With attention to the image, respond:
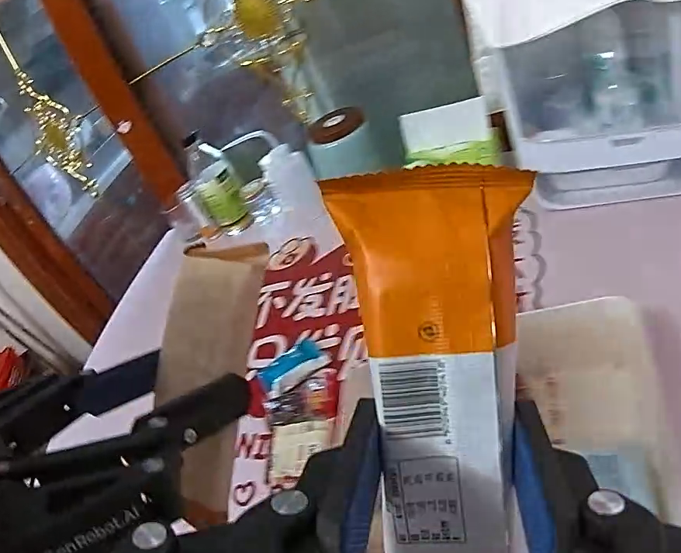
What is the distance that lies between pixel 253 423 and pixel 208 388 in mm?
368

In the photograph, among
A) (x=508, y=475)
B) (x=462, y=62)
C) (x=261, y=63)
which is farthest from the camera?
(x=261, y=63)

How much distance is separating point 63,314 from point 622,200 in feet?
5.155

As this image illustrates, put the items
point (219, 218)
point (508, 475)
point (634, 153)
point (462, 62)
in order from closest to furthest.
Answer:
point (508, 475) < point (634, 153) < point (462, 62) < point (219, 218)

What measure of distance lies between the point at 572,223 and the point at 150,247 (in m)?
1.631

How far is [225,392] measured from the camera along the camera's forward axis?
0.167 m

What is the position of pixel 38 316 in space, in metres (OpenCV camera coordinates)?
(-1.140, 0.135, 1.501)

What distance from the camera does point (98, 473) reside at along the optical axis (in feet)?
0.390

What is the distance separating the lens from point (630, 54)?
1.217ft

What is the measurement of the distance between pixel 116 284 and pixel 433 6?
4.165 ft

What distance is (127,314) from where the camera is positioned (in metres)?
0.815

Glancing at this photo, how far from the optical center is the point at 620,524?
0.194 feet

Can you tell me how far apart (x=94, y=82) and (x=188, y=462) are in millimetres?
823

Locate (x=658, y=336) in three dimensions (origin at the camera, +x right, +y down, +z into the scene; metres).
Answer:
(0.285, 0.055, 0.357)

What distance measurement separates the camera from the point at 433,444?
0.100m

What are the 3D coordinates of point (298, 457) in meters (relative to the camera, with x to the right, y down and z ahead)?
(-0.043, 0.162, 0.410)

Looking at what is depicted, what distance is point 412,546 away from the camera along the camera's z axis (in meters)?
0.101

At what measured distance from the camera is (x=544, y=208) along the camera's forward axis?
0.538 m

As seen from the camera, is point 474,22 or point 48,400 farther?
point 474,22

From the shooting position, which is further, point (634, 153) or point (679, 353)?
point (634, 153)

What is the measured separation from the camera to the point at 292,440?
1.402ft

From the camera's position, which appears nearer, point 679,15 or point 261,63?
point 679,15

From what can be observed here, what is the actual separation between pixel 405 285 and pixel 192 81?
770mm
